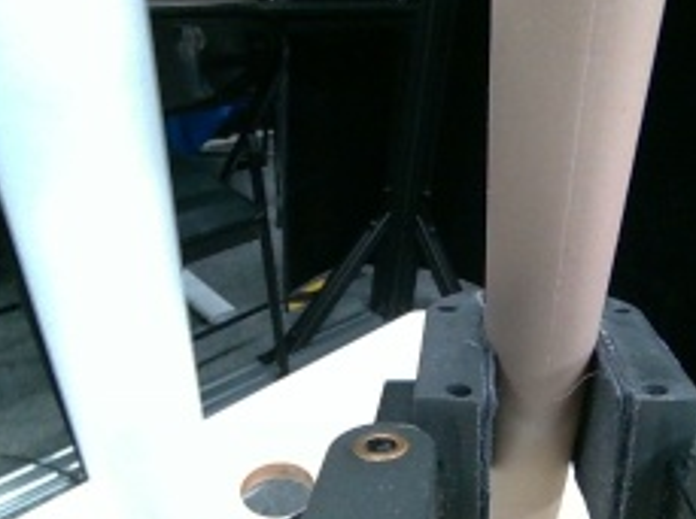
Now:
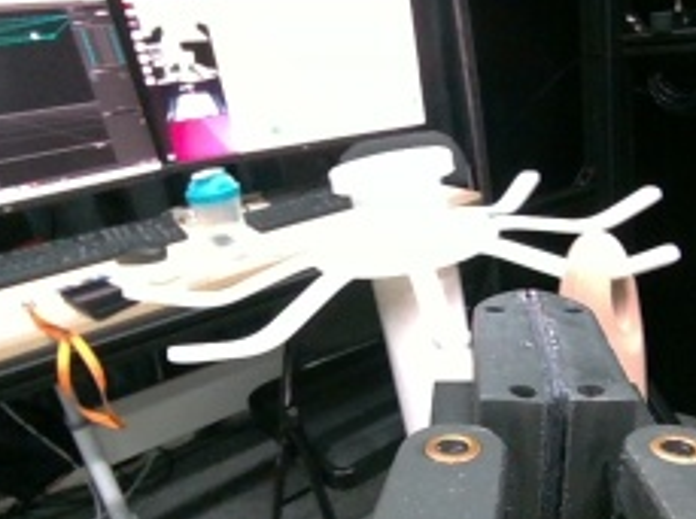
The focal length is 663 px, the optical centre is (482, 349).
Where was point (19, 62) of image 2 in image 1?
out of view
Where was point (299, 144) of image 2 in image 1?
out of view
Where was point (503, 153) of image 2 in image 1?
out of view
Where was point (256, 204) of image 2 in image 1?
out of view
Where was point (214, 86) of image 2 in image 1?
out of view
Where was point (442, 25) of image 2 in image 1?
out of view
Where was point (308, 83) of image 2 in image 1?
out of view
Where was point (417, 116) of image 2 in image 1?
out of view
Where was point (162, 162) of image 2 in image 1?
out of view
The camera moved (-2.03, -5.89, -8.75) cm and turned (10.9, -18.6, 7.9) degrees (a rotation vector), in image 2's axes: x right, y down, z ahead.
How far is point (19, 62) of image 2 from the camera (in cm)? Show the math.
In image 1: out of view, so can't triangulate
Estimated depth ≈ 122.2 cm
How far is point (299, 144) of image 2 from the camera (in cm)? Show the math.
In image 1: out of view, so can't triangulate
Estimated depth ≈ 157.2 cm
